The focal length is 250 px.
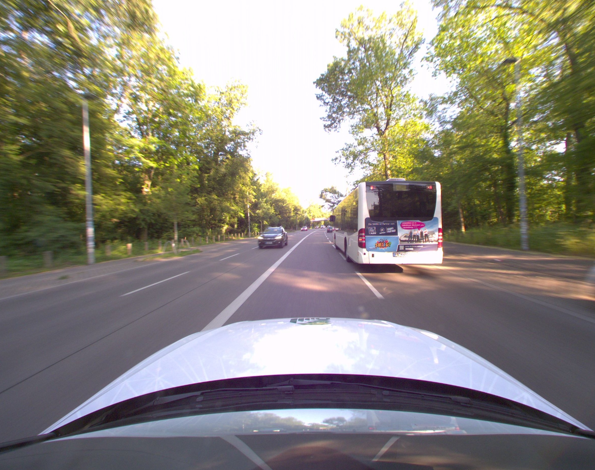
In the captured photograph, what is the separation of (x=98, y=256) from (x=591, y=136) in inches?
908

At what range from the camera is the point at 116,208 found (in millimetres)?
20033

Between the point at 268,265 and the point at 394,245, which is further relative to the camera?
the point at 268,265

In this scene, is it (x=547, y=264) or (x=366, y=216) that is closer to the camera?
(x=366, y=216)

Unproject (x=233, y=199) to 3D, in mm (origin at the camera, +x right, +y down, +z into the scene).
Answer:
(-8813, -4922, 34320)

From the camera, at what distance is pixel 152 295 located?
6170 millimetres

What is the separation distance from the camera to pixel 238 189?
114 feet

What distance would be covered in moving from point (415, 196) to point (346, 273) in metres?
3.19

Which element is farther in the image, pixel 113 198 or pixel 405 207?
pixel 113 198

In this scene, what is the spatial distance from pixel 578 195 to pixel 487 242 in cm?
496

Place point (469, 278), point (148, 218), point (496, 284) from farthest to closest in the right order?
point (148, 218), point (469, 278), point (496, 284)

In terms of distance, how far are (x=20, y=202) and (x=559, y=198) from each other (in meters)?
40.6

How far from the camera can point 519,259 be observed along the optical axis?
9.19 meters

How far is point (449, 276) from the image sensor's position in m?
7.24

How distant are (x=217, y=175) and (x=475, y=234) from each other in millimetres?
29340

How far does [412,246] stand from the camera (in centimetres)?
654

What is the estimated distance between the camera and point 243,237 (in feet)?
135

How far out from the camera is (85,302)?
5.84 meters

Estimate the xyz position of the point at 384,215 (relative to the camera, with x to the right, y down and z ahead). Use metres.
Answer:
(2.37, -0.51, 6.50)

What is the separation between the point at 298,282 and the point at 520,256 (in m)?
9.26

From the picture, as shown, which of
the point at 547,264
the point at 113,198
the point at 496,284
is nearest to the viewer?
the point at 496,284

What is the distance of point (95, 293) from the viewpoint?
22.0ft

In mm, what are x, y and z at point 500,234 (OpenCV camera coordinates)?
(10652, -8, 12390)
